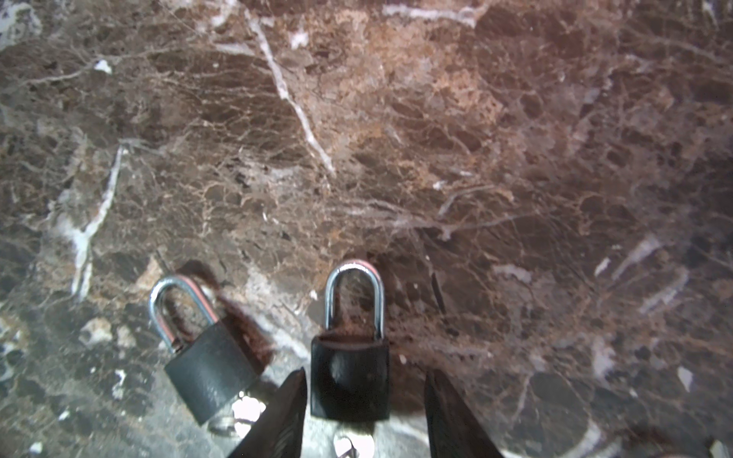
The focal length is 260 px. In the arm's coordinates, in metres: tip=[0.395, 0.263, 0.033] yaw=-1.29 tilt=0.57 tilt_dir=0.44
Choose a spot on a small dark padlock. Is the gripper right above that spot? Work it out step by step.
Small dark padlock: at (349, 360)
Spot straight below the gripper: (361, 381)
Error right in the picture: about -0.004 m
Error up in the picture: about 0.007 m
Picture right, in the arm's axes = (cos(yaw), sin(yaw)) = (cos(-1.29), sin(-1.29)) = (0.277, -0.961)
Picture up, in the arm's axes = (-sin(yaw), cos(yaw)) = (0.961, 0.277)
Move = error right * picture right + error up * picture up = -0.004 * (0.277, -0.961) + 0.007 * (0.961, 0.277) = (0.006, 0.006) m
New position = tip + move = (0.395, 0.263) + (0.006, 0.006) = (0.401, 0.269) m
Length of the move = sqrt(0.006^2 + 0.006^2) = 0.008 m
Lined up (within 0.02 m)? 0.008 < 0.02, so yes
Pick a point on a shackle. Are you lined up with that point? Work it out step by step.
Shackle: at (355, 264)
Spot straight below the gripper: (361, 381)
Error right in the picture: about -0.004 m
Error up in the picture: about 0.042 m
Picture right, in the arm's axes = (cos(yaw), sin(yaw)) = (cos(-1.29), sin(-1.29)) = (0.277, -0.961)
Picture up, in the arm's axes = (-sin(yaw), cos(yaw)) = (0.961, 0.277)
Move = error right * picture right + error up * picture up = -0.004 * (0.277, -0.961) + 0.042 * (0.961, 0.277) = (0.039, 0.015) m
New position = tip + move = (0.395, 0.263) + (0.039, 0.015) = (0.434, 0.278) m
Length of the move = sqrt(0.039^2 + 0.015^2) = 0.042 m
Lined up (within 0.02 m)? 0.042 >= 0.02, so no
